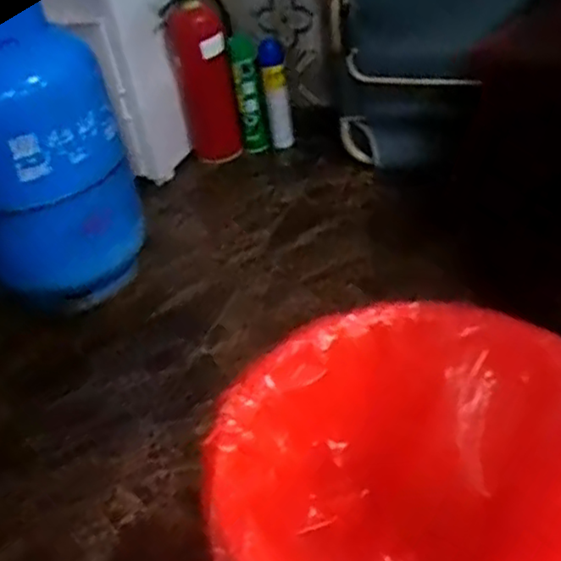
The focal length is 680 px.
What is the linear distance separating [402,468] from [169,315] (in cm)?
69.8

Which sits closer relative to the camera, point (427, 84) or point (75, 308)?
point (75, 308)

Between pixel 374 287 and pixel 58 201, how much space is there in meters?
0.623

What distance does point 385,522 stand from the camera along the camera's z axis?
81.5cm

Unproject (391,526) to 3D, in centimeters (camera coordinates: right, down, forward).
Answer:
(13.4, 29.6, 81.8)

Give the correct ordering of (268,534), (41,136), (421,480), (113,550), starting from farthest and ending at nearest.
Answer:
(41,136) → (113,550) → (421,480) → (268,534)

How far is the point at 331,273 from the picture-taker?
136.0 centimetres

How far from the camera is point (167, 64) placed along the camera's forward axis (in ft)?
5.987

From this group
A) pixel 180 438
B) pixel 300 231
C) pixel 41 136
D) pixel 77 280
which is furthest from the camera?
pixel 300 231

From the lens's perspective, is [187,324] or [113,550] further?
[187,324]

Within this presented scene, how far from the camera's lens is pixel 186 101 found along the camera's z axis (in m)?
1.684

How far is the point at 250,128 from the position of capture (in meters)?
1.760

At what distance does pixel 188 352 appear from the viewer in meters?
1.218

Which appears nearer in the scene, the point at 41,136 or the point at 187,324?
the point at 41,136

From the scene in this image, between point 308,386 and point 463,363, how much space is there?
0.541 ft

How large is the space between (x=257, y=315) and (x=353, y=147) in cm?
64.1

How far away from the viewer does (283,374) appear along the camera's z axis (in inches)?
26.86

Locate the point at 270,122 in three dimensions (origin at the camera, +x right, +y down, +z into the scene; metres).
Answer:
(-0.026, -0.418, 1.779)

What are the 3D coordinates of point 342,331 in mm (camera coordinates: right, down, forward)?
(65, 54, 709)

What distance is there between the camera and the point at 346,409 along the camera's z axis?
0.744m

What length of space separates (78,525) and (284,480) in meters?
0.444

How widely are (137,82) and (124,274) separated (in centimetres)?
60.1

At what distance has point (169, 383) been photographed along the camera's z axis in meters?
1.171
